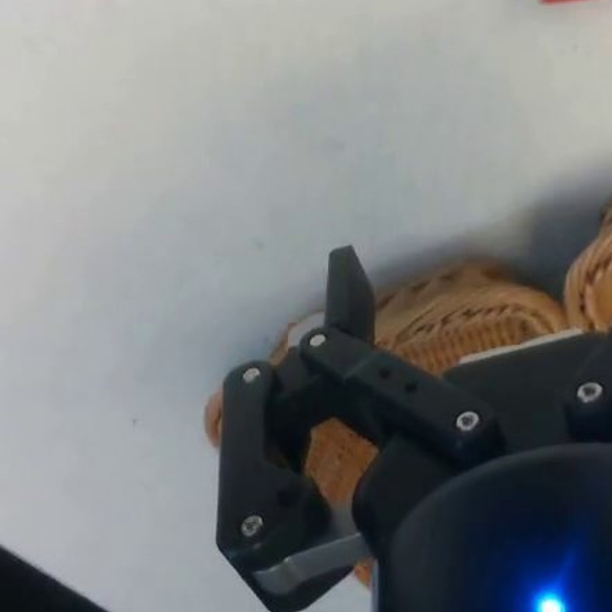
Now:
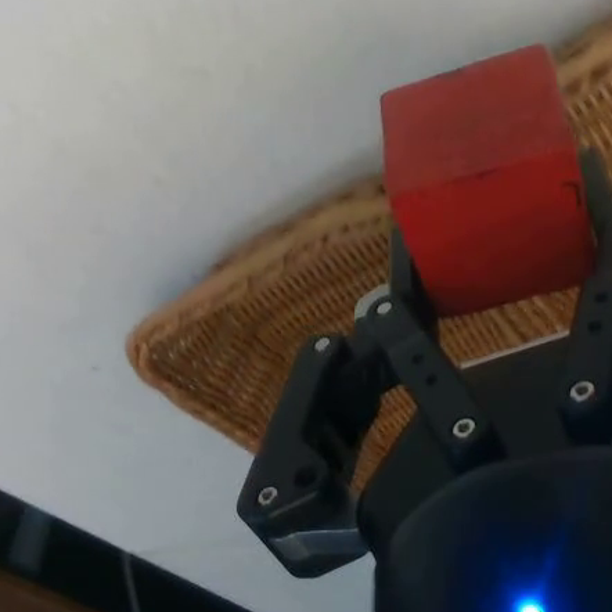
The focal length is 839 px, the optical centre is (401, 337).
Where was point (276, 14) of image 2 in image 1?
[422, 98]
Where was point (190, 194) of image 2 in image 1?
[286, 259]
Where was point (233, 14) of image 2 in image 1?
[381, 93]
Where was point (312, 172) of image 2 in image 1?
[413, 248]
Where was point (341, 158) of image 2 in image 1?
[446, 238]
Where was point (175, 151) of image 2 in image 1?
[283, 216]
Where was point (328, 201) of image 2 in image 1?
[426, 278]
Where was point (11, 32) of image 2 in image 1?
[150, 84]
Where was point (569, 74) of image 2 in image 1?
out of view
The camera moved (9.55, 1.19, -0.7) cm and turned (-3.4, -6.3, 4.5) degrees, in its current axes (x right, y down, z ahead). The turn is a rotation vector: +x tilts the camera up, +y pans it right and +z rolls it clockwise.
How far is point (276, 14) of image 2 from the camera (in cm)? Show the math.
Match in image 1: (422, 98)
Lens distortion: small
With the camera's turn undone = (422, 98) rotated by (3.4, 6.3, -4.5) degrees = (495, 36)
Shift in x = 495 − 276 = 219 px
Pixels from centre = 495 − 401 = 94 px
Depth = (focal length × move right − pixels from centre × move ahead) / shift = (839 × 9.55 − 94 × (-0.7)) / 219 = (8012.45 − (-65.8)) / 219 = 8078.25 / 219 = 36.9 cm
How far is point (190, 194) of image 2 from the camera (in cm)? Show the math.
Match in image 1: (286, 259)
Lens distortion: small
With the camera's turn undone = (286, 259) rotated by (3.4, 6.3, -4.5) degrees = (371, 215)
Shift in x = 371 − 190 = 181 px
Pixels from centre = 371 − 401 = -30 px
Depth = (focal length × move right − pixels from centre × move ahead) / shift = (839 × 9.55 − (-30) × (-0.7)) / 181 = (8012.45 − 21) / 181 = 7991.45 / 181 = 44.2 cm
